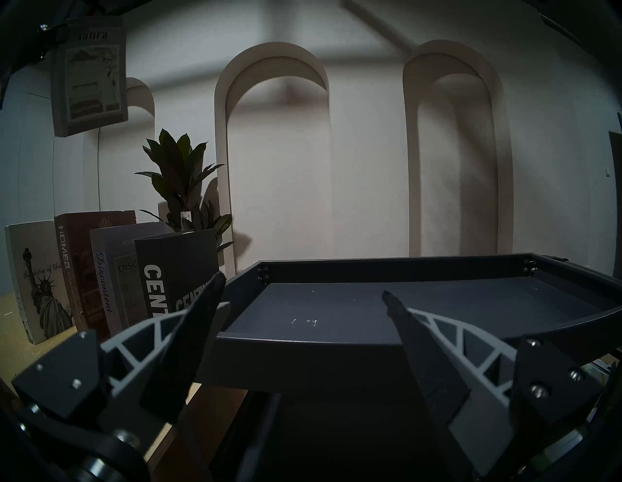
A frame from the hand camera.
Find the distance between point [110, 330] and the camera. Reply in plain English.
Point [110, 330] appears at a camera distance of 32.9 cm.
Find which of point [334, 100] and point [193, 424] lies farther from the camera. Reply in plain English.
Between point [334, 100] and point [193, 424], the greater distance from the camera belongs to point [334, 100].
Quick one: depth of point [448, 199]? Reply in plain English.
From where the picture was taken, point [448, 199] is about 168.3 cm away.
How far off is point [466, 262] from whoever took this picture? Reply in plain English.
From the lens, point [466, 262] is about 48.4 cm away.
